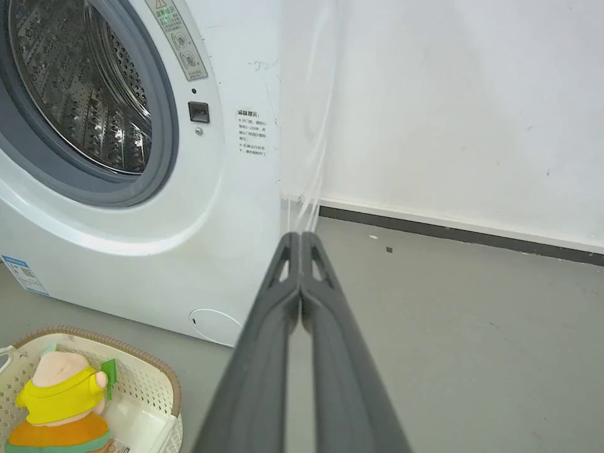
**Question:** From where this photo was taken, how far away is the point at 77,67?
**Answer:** 25.8 inches.

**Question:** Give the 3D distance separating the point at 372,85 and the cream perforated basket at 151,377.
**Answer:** 29.5 inches.

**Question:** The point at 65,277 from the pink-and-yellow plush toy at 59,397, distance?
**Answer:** 9.7 inches.

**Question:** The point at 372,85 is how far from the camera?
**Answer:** 29.1 inches.

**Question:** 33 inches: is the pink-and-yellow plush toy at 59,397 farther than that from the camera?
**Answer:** No.

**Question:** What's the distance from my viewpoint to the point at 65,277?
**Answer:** 23.3 inches.

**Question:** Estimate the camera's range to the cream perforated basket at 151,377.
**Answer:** 18.5 inches.

